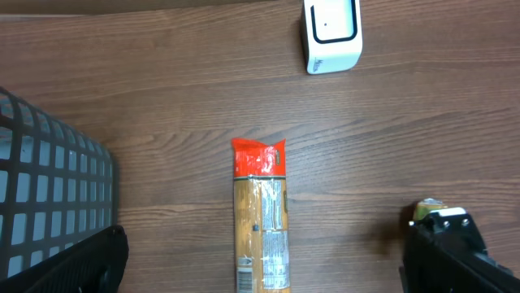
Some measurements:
Is the gap between the fingertips and the small white box scanner smaller than 200 mm? (Y/N)
Answer:
N
